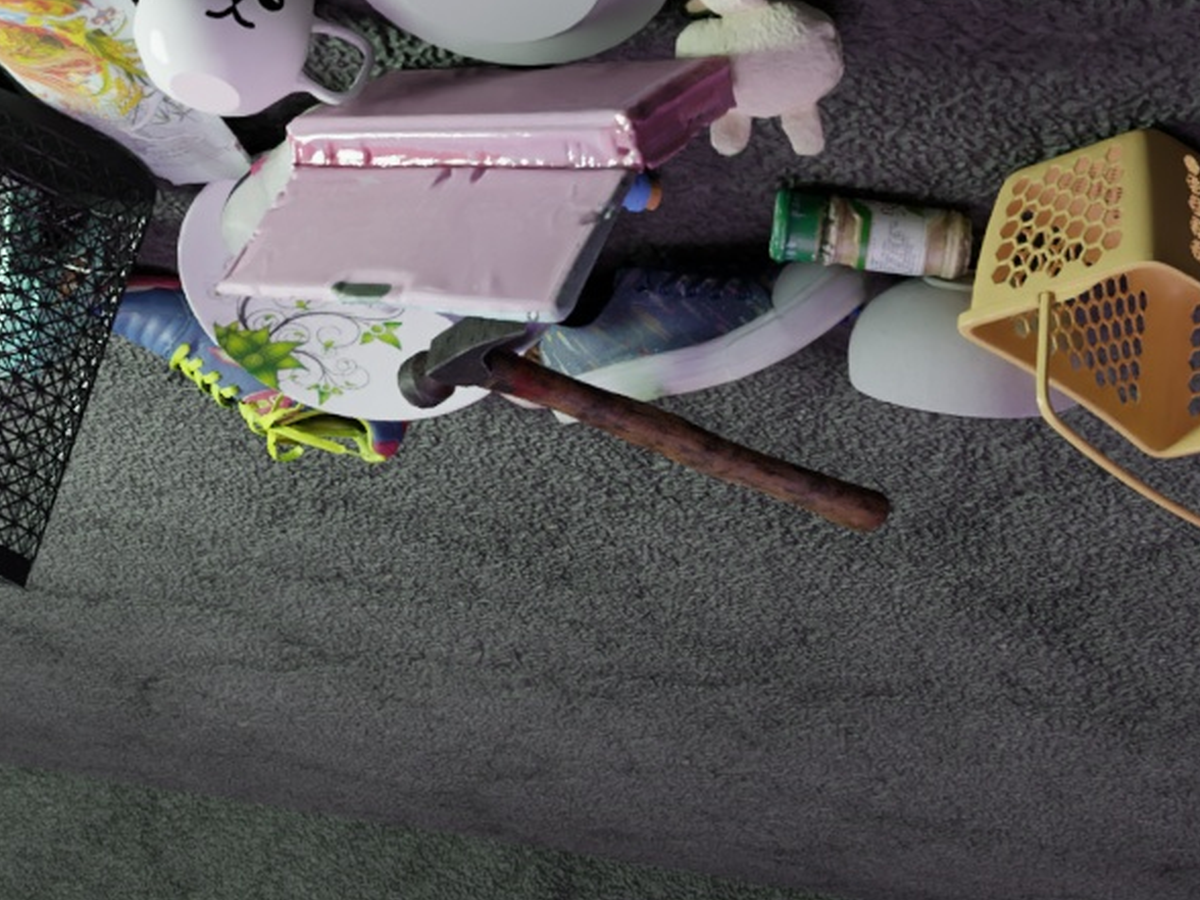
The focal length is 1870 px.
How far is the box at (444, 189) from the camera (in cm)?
91.1
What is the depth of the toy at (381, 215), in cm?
108.9
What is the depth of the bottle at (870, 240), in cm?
105.1
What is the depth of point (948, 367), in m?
1.038
